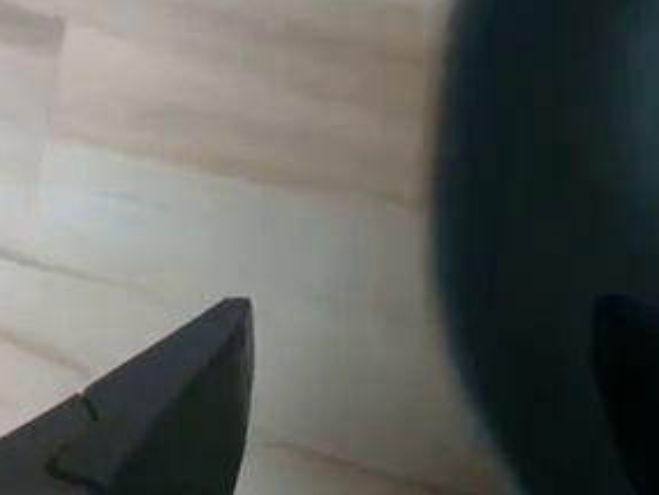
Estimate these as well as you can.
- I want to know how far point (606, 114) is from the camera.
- 135 mm
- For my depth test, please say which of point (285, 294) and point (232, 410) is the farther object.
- Point (285, 294)
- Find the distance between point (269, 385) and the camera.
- 169 mm
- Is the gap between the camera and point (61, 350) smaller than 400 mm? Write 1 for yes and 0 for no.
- 1
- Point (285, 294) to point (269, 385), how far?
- 22 mm
